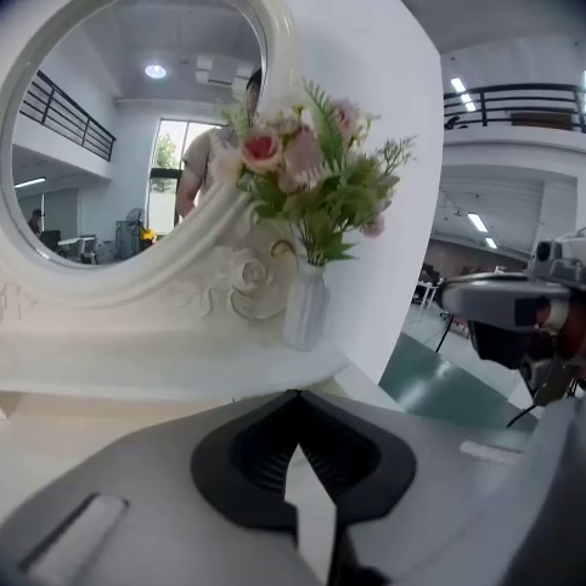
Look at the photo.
(1) Before the grasp: does the pale vase fit within a 2.2 centimetres grip aperture?
Solution: no
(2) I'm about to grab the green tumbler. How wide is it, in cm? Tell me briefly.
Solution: I don't see any green tumbler in this image.
